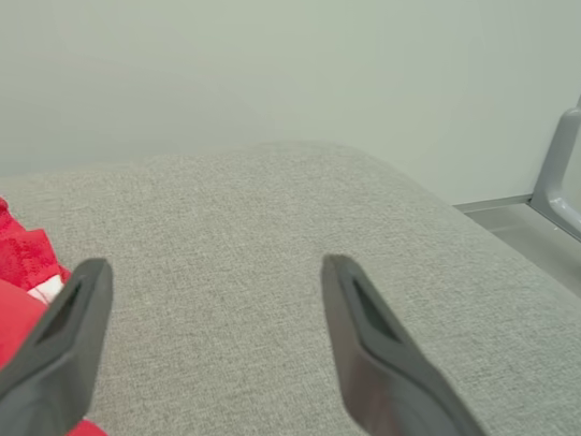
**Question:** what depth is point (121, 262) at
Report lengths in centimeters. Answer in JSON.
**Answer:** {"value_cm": 29.0}

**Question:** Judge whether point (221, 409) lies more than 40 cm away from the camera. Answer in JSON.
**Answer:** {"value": false}

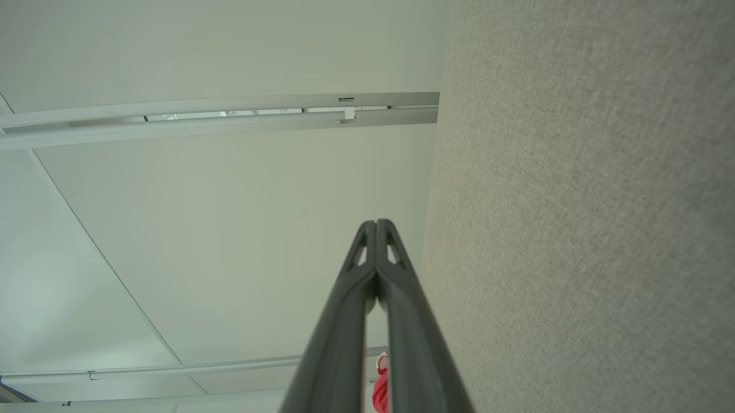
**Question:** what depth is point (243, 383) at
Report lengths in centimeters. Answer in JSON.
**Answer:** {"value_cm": 115.9}

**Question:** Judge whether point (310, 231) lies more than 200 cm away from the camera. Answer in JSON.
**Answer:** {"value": false}

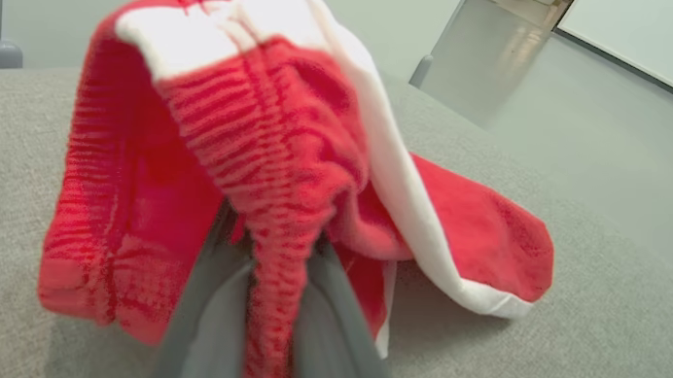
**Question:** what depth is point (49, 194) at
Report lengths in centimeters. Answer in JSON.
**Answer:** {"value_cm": 19.8}

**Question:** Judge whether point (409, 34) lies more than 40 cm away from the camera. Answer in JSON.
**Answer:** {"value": true}

